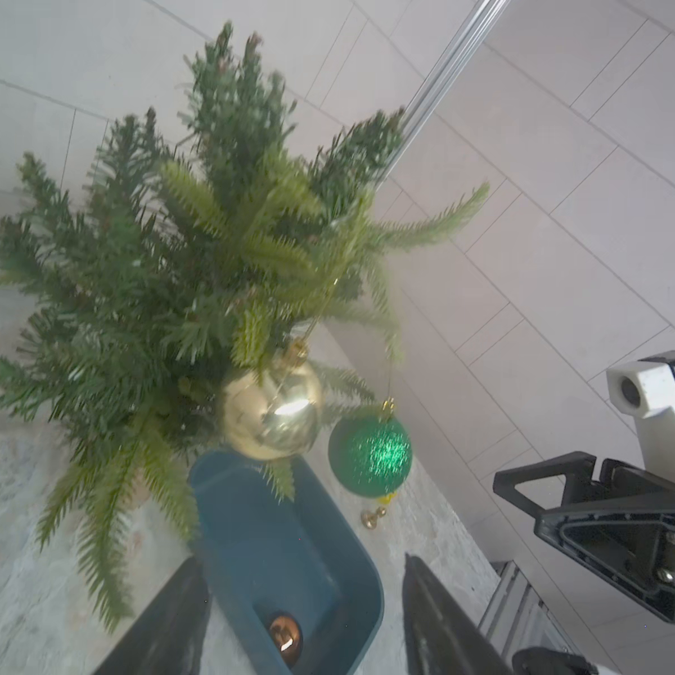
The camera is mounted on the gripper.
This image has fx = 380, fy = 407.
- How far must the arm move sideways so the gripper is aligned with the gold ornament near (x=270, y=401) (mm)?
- left by 18mm
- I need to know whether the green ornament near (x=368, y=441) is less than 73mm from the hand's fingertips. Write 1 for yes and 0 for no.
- 0
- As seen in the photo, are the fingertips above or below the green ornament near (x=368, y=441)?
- below
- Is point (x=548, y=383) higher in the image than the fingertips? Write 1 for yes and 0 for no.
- 1
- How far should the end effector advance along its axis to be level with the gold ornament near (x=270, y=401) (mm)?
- approximately 97mm
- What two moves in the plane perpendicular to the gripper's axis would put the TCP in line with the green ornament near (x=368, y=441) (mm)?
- right by 40mm, down by 71mm
